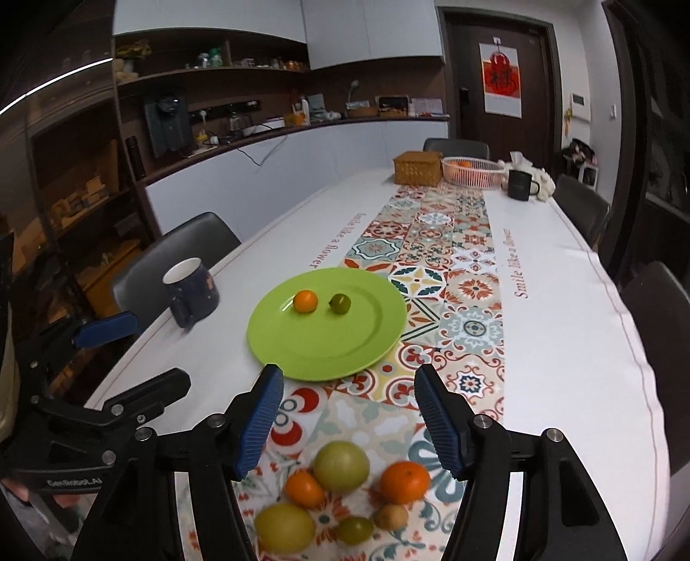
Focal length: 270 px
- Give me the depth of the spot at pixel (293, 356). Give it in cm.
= 32.2
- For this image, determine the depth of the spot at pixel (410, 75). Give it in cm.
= 150.9
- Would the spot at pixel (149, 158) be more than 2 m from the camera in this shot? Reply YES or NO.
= NO
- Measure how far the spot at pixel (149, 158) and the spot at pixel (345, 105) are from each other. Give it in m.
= 1.648
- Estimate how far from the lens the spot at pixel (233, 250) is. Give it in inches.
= 23.8
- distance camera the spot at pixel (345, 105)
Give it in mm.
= 1855
